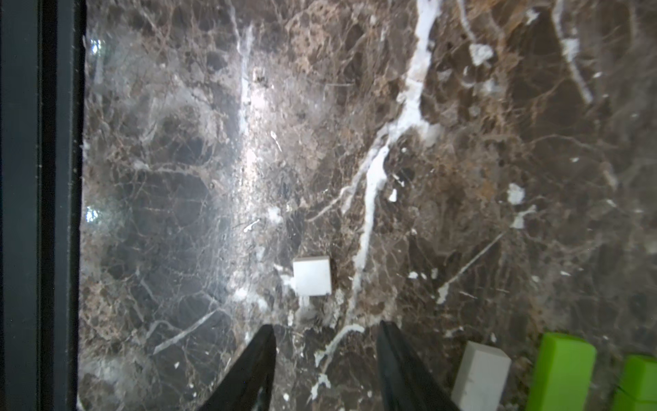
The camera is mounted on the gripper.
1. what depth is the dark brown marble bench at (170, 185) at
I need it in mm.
119
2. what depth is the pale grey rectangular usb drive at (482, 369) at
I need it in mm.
112
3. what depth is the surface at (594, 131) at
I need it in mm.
106
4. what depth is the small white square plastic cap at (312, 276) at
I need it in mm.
111
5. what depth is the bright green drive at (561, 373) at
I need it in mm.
109
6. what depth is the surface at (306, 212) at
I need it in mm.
116
